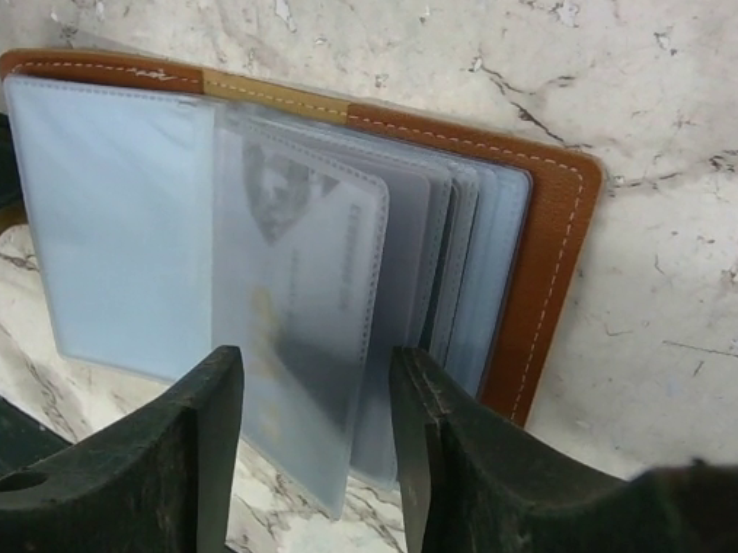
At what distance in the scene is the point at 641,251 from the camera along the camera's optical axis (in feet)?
0.44

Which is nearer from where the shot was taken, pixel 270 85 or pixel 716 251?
pixel 716 251

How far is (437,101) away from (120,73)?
88 millimetres

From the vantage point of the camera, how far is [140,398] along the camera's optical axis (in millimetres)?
228

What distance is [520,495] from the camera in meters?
0.07

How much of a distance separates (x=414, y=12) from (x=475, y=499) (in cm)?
10.4

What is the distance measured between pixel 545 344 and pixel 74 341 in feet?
0.48

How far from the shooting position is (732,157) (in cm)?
12.1

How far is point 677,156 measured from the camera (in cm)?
12.5

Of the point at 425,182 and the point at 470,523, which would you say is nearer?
the point at 470,523

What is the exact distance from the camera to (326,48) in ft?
0.48

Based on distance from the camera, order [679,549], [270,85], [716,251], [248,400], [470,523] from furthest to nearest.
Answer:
[248,400], [270,85], [716,251], [470,523], [679,549]

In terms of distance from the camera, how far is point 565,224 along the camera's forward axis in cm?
13.7

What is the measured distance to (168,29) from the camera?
0.529 ft

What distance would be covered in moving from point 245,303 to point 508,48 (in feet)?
0.29

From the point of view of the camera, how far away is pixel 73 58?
172 mm

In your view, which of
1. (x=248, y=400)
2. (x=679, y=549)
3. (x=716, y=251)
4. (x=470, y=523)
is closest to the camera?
(x=679, y=549)

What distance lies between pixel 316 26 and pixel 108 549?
11.9 cm

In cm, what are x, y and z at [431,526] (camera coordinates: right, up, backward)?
(1.0, -4.0, -10.0)

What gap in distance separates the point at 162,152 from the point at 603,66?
106 mm

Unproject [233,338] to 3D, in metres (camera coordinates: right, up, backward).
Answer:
(-0.038, -0.017, -0.175)

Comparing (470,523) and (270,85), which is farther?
(270,85)

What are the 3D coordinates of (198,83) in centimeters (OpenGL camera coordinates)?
(-4.4, 5.0, -16.1)
